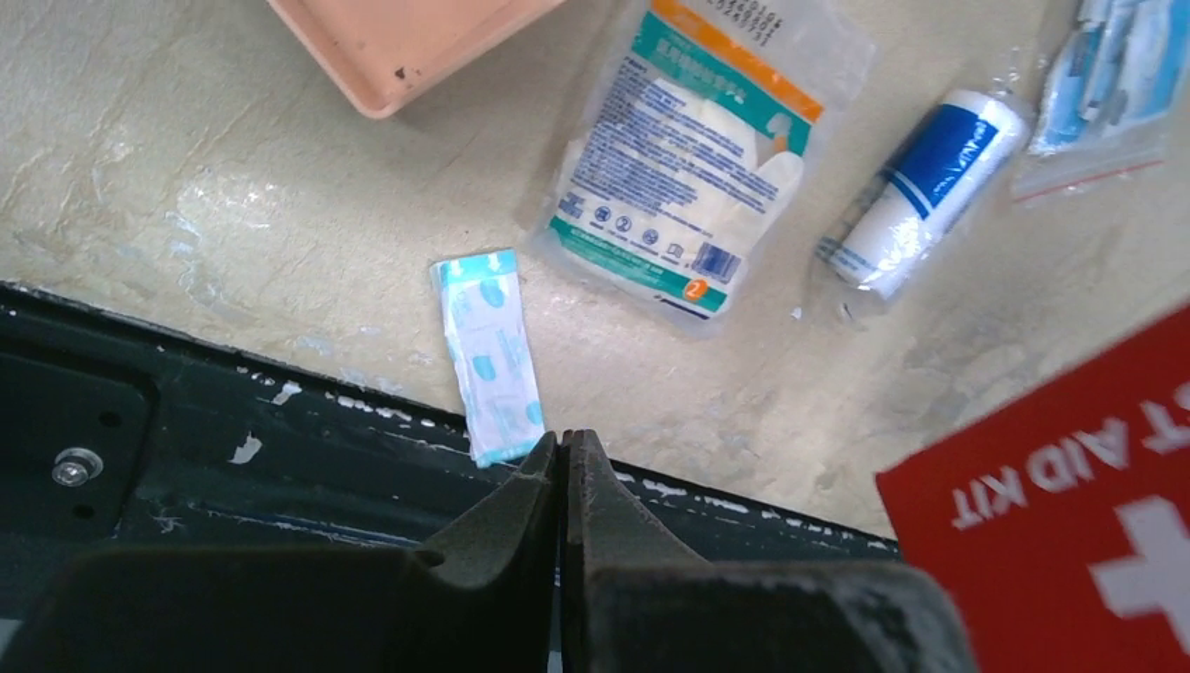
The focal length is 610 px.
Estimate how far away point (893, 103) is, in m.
0.23
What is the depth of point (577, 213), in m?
0.21
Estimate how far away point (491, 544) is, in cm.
8.0
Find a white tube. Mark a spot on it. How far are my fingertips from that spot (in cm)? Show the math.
Where the fingertips would meet: pixel (572, 444), depth ≈ 14.8 cm
White tube: pixel (973, 133), depth ≈ 22.1 cm
Ahead = object depth - fingertip depth = 22.1 - 14.8 = 7.3 cm
Right of the fingertips ≈ 14.4 cm
Down from the fingertips ≈ -10.2 cm
Total distance = sqrt(ahead^2 + right^2 + down^2) = sqrt(7.3^2 + 14.4^2 + (-10.2)^2) = 19.1 cm
